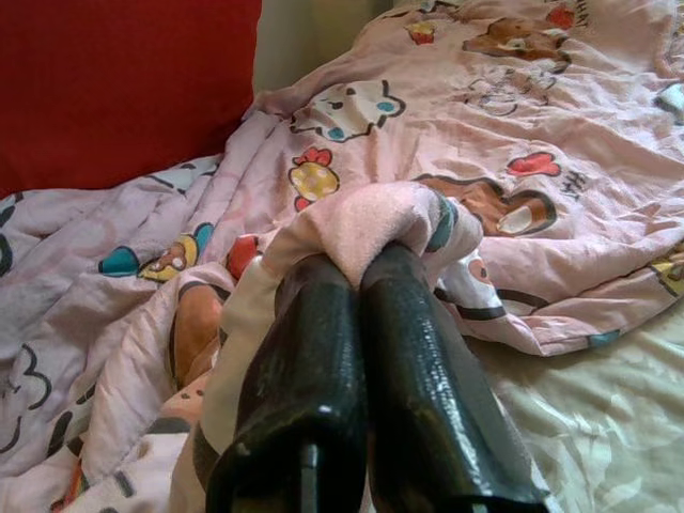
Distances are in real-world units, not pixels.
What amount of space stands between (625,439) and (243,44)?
698mm

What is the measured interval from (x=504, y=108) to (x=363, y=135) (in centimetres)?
22.8

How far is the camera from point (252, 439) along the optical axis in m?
0.060

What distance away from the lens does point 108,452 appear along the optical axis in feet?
1.045

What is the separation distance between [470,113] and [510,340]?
0.419 m

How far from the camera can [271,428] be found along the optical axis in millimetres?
60

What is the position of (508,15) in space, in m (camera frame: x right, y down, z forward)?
(0.360, -0.500, 0.899)

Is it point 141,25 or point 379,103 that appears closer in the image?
point 141,25

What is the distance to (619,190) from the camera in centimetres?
51.2

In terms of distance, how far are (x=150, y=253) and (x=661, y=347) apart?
506 millimetres

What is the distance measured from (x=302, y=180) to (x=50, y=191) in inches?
11.99

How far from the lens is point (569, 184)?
0.523m

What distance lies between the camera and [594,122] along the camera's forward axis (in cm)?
59.2

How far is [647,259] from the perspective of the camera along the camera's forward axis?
0.411 metres

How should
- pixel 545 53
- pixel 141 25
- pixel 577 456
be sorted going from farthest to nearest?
pixel 545 53
pixel 141 25
pixel 577 456

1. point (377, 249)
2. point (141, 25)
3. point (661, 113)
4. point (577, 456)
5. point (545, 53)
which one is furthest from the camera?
point (545, 53)

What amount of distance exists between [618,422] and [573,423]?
0.036 metres

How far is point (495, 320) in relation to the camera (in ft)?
1.251

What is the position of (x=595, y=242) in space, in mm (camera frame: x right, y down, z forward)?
(259, -10, 426)

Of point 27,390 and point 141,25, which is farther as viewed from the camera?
point 141,25

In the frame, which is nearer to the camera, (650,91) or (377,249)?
(377,249)

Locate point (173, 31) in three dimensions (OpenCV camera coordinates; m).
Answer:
(-0.206, -0.275, 0.533)

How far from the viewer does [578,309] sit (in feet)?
1.313
